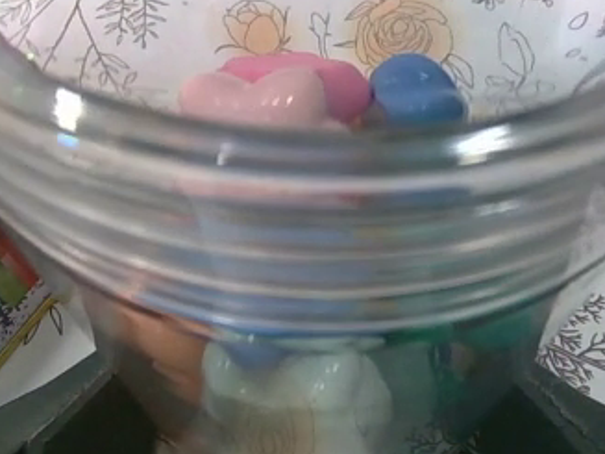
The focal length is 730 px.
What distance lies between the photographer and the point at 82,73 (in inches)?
7.47

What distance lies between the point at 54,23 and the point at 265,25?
0.06 metres

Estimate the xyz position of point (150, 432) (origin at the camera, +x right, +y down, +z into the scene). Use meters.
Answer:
(-0.028, 0.039, 0.136)

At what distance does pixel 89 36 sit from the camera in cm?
19.5

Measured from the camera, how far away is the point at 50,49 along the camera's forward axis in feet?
0.63

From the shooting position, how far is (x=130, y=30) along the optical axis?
19.6 centimetres

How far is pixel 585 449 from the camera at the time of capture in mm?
84

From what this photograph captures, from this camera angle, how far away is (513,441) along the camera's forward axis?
0.370ft

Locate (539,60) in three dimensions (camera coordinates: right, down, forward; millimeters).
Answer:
(62, -44, 191)

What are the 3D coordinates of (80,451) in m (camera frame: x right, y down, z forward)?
(-0.030, 0.030, 0.097)

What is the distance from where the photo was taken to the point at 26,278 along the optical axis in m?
0.15

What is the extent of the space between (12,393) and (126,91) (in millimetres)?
79

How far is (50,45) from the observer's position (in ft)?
0.64

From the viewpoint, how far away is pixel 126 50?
0.19 meters
